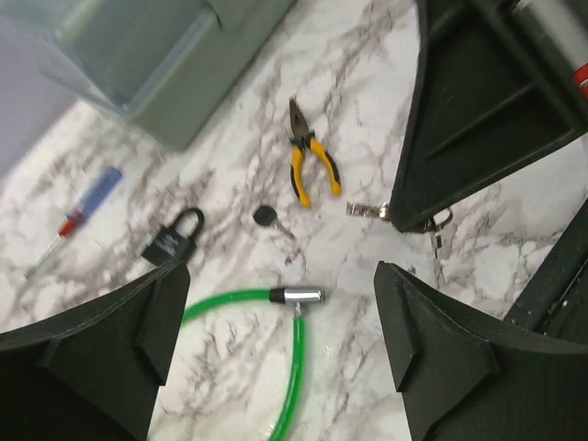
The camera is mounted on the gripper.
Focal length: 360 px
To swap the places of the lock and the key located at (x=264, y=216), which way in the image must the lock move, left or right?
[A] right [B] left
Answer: [A]
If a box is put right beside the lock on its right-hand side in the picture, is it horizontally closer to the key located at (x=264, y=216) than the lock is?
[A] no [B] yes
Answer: [B]
